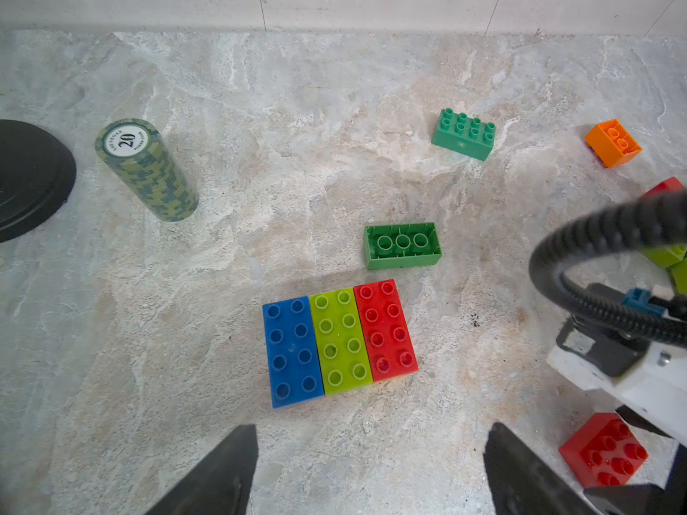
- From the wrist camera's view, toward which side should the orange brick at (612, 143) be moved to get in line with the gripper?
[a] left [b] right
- a
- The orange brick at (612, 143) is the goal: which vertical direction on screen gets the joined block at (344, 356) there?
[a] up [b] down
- a
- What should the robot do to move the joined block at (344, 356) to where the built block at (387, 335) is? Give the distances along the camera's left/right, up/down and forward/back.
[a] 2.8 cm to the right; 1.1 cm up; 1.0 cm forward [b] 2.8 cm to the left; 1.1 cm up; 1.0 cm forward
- a
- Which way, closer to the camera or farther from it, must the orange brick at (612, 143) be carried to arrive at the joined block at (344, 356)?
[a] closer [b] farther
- a
